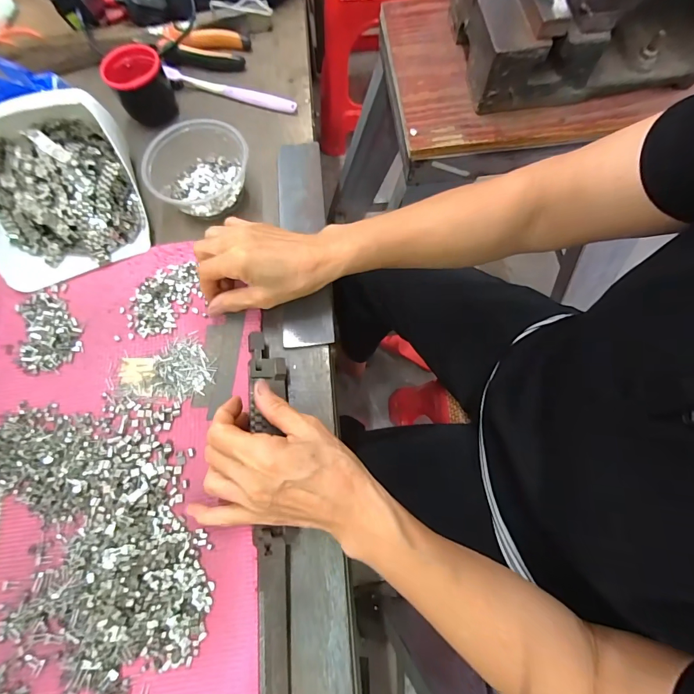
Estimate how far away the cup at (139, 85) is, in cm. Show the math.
Opposite edges: (122, 45), (156, 128)
True span parallel to the image plane: about 10.8 cm
Apparent span = sqrt((156 - 122)^2 + (128 - 45)^2) = 90 px
Focal length: about 380 px
Distance from the camera = focal length * true span / apparent span = 380 * 10.8 / 90 = 45.6 cm
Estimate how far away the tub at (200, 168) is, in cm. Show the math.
Opposite edges: (140, 168), (246, 168)
True span parallel to the image plane: about 11.4 cm
Apparent span = 246 - 140 = 106 px
Distance from the camera = focal length * true span / apparent span = 380 * 11.4 / 106 = 40.9 cm
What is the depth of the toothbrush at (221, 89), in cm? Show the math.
Opposite edges: (164, 72), (297, 110)
True span parallel to the image plane: about 17.4 cm
Apparent span = sqrt((297 - 164)^2 + (110 - 72)^2) = 138 px
Distance from the camera = focal length * true span / apparent span = 380 * 17.4 / 138 = 47.9 cm
